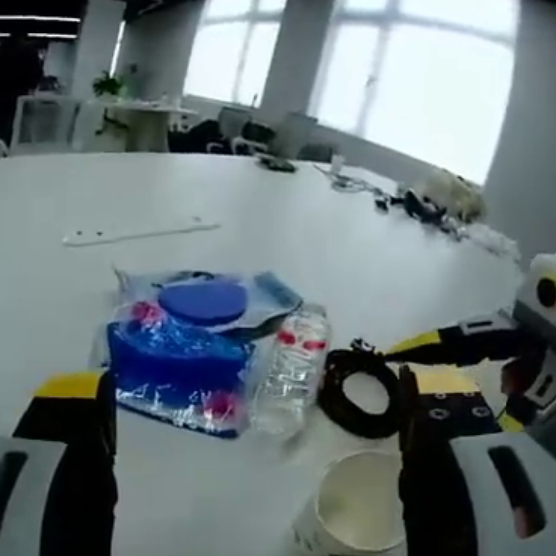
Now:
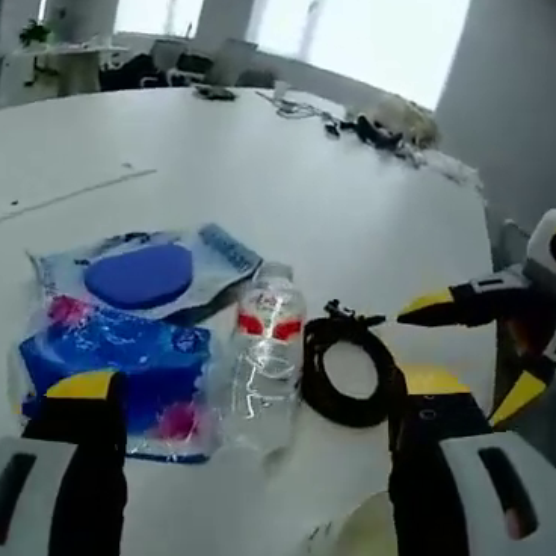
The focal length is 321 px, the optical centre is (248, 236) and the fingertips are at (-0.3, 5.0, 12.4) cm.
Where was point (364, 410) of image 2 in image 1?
[377, 424]
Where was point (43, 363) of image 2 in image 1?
[123, 343]
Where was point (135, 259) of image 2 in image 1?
[200, 289]
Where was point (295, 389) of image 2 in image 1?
[315, 391]
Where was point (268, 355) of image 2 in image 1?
[296, 361]
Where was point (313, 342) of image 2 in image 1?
[335, 370]
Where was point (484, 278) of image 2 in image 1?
[473, 320]
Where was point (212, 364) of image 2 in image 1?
[253, 362]
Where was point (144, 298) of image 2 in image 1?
[206, 317]
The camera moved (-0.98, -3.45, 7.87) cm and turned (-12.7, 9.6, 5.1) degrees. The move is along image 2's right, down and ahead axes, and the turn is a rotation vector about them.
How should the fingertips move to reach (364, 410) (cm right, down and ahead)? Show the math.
Match in image 1: (377, 424)
Lens distortion: noticeable, but triangulation still works here
With the camera's turn undone = (377, 424) rotated by (12.7, -9.6, -5.1) degrees = (320, 324)
Shift in y = 324 - 410 = -86 px
Pixels from centre = 324 - 236 = 88 px
Depth = (focal length * move down - pixels from centre * move ahead) / shift = (321 * (-3.45) - 88 * 7.87) / (-86) = (-1107.45 - 692.56) / (-86) = -1800.01 / (-86) = 20.9 cm
Right of the camera ~ 9.0 cm
Down from the camera ~ 13.3 cm
From the fingertips = (right, down, depth) - fingertips = (9.0, 13.3, 20.9) - (-0.3, 5.0, 12.4) = (9.3, 8.3, 8.5) cm
Is that point where the fingertips would close? no
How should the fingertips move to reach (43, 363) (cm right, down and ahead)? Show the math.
Match in image 1: (123, 343)
Lens distortion: too large to triangulate
Estimated depth ~ 16.5 cm
Right of the camera ~ -13.3 cm
Down from the camera ~ 8.2 cm
From the fingertips = (right, down, depth) - fingertips = (-13.3, 8.2, 16.5) - (-0.3, 5.0, 12.4) = (-13.0, 3.2, 4.1) cm
Is that point where the fingertips would close? no
